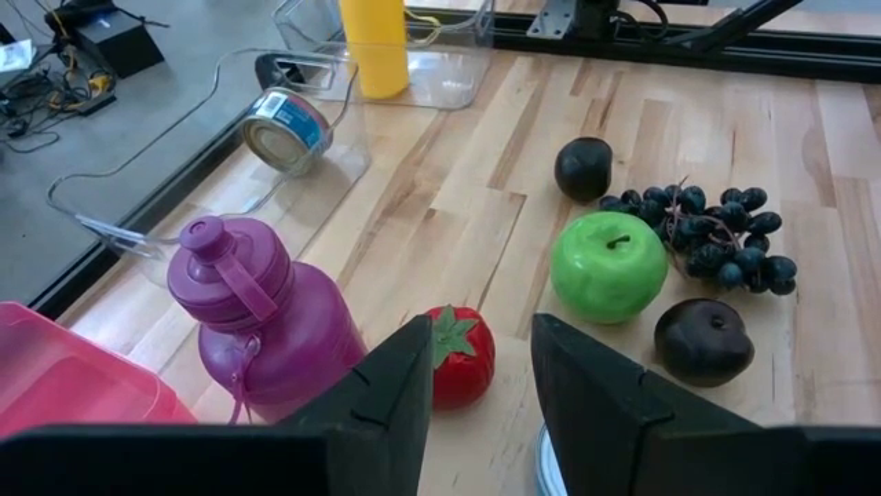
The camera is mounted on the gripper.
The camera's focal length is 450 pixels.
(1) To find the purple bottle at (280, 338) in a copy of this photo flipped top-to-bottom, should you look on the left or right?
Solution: Left.
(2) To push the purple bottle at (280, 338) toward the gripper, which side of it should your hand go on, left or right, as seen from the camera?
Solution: Left.
